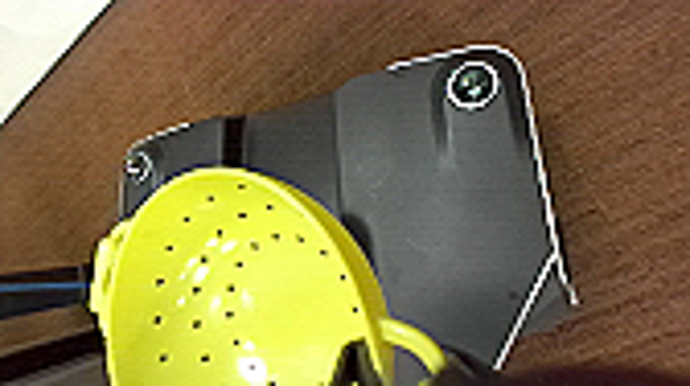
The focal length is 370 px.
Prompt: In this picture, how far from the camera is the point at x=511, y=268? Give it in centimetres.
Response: 37.8 centimetres

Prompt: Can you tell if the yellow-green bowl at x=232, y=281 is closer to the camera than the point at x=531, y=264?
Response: yep

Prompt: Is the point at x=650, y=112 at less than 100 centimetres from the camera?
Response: yep

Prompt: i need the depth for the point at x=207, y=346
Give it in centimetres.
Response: 17.0 centimetres

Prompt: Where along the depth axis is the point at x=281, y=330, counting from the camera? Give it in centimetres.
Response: 16.5 centimetres

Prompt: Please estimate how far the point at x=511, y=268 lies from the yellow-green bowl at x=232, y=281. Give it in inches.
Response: 12.0 inches

